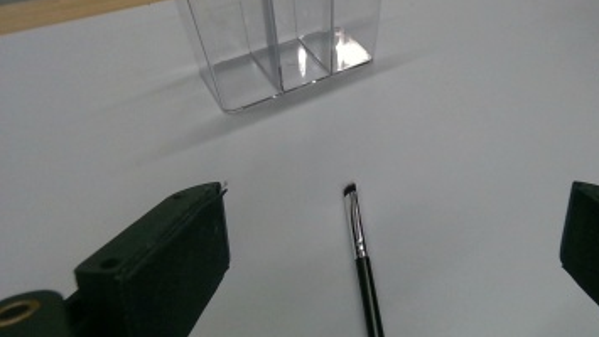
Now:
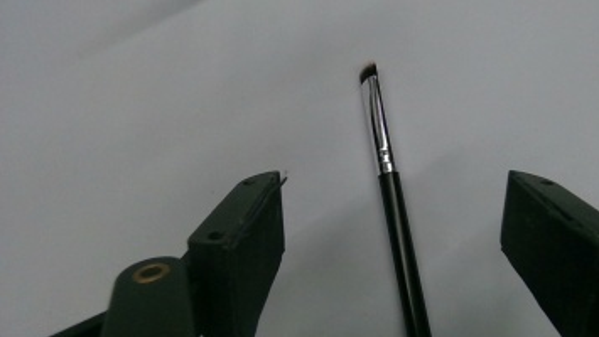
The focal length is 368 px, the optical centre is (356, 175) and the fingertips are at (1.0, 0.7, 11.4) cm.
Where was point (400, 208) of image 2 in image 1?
[371, 281]
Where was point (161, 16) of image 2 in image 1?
[201, 139]
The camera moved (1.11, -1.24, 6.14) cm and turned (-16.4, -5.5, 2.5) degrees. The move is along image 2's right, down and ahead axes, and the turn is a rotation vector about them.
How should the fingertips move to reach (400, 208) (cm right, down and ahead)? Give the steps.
Same point in image 1: (371, 281)
Lens distortion: small
With the camera's turn undone = (371, 281) rotated by (16.4, 5.5, -2.5) degrees = (408, 172)
Shift in y = 172 − 208 = -36 px
Pixels from centre = 172 − 175 = -3 px
Depth = (focal length × move down − pixels from centre × move ahead) / shift = (368 × (-1.24) − (-3) × 6.14) / (-36) = (-456.32 − (-18.42)) / (-36) = -437.9 / (-36) = 12.2 cm
Right of the camera = (x − centre x) × depth / focal length = (400 − 356) × 12.2 / 368 = 1.5 cm
Down from the camera = (y − centre y) × depth / focal length = (208 − 175) × 12.2 / 368 = 1.1 cm
Offset = (right, down, depth) − fingertips = (1.5, 1.1, 12.2) − (1.0, 0.7, 11.4) = (0.5, 0.4, 0.8) cm
Between the fingers? maybe
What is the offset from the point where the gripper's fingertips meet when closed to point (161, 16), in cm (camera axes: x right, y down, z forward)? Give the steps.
Same point in image 1: (201, 139)
Lens distortion: small
With the camera's turn undone = (201, 139) rotated by (16.4, 5.5, -2.5) degrees = (228, 36)
Shift in x = 228 − 161 = 67 px
Pixels from centre = 228 − 356 = -128 px
Depth = (focal length × move right − pixels from centre × move ahead) / shift = (368 × 1.11 − (-128) × 6.14) / 67 = (408.48 − (-785.92)) / 67 = 1194.4 / 67 = 17.8 cm
Right of the camera ≈ -9.6 cm
Down from the camera ≈ -7.8 cm
Offset = (right, down, depth) − fingertips = (-9.6, -7.8, 17.8) − (1.0, 0.7, 11.4) = (-10.6, -8.5, 6.4) cm
Between the fingers? no
